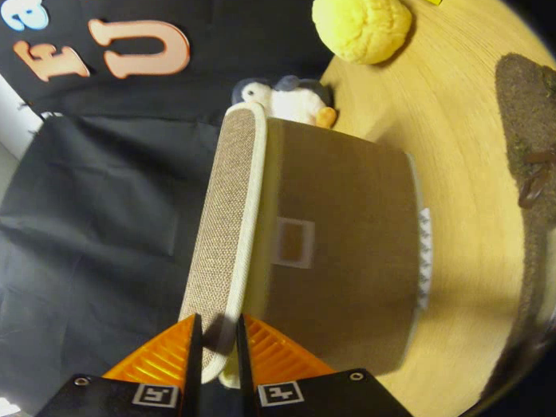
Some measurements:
Measured from the camera, the point at x=336, y=94 is 19.5 inches away.
The estimated depth of the point at x=316, y=48 from the camera is 22.1 inches.
Of the point at x=52, y=283 and the point at x=317, y=371, the shallower in depth is the point at x=317, y=371.
Checking the point at x=45, y=99 against the point at x=99, y=364, the one with less depth is the point at x=99, y=364.
In the real scene, the point at x=336, y=94 and the point at x=99, y=364 are separated by 47.9 inches, point to point.
Taking depth into account, the point at x=317, y=371 and the point at x=45, y=99 are 60.0 inches apart.
